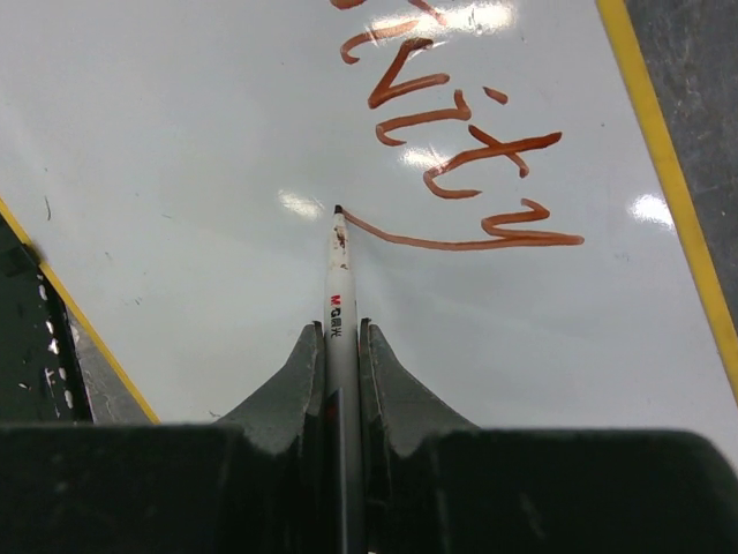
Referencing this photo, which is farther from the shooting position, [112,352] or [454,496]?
[112,352]

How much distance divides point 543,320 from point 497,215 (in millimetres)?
42

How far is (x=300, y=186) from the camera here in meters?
0.18

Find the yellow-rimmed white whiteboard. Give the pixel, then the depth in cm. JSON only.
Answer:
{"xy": [153, 173], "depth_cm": 20.5}

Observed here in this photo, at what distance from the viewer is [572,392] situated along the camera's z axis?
7.32 inches

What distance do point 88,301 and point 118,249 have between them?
45mm

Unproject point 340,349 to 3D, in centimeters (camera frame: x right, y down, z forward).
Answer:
(-0.7, 1.7, 11.9)

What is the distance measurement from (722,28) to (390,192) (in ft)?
1.19

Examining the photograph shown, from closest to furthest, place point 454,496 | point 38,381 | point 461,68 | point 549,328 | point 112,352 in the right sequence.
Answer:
point 454,496 < point 461,68 < point 549,328 < point 112,352 < point 38,381

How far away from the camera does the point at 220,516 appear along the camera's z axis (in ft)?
0.10

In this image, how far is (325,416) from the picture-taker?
0.09m

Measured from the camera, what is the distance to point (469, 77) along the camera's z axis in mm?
149

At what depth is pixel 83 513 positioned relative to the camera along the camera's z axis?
31mm

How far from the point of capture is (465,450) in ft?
0.11

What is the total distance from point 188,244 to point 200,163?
3.9 centimetres

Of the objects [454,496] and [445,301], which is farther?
[445,301]

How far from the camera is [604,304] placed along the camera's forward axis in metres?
0.17

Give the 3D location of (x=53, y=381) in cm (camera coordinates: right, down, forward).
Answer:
(-18.9, 6.3, 29.0)
